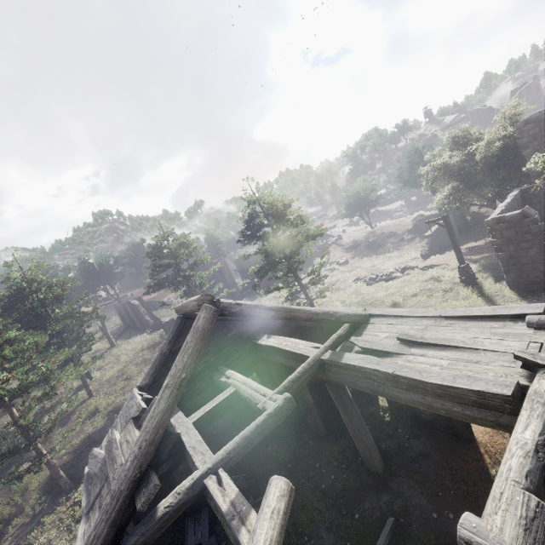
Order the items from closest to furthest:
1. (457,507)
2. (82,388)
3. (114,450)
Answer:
(114,450)
(457,507)
(82,388)

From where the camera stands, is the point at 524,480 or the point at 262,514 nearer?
the point at 524,480

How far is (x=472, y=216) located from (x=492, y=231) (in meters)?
28.9

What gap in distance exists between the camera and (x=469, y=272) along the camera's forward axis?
18.0m

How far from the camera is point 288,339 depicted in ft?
32.9

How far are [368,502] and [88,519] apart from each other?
24.6 feet

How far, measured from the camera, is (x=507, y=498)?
3.09 metres

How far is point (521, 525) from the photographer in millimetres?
2836

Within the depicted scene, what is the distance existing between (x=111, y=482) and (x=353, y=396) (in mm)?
9491

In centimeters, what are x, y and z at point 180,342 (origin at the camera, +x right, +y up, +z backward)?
(-349, -268, -1038)

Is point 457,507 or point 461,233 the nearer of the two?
point 457,507

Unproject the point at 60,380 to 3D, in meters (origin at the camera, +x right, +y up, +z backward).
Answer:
(-9.69, -4.94, -12.48)

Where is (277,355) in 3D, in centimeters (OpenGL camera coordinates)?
(17, -307, -1009)

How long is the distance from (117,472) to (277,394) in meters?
3.86

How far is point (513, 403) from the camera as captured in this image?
168 inches

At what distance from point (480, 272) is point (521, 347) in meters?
16.5

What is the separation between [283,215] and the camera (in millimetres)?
18219

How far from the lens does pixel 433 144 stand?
4378cm

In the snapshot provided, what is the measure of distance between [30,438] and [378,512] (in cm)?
1415

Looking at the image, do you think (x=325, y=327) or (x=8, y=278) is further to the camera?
(x=8, y=278)

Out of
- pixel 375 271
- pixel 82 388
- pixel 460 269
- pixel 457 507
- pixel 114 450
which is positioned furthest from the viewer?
pixel 375 271

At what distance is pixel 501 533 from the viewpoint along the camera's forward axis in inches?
113

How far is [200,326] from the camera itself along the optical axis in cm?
606
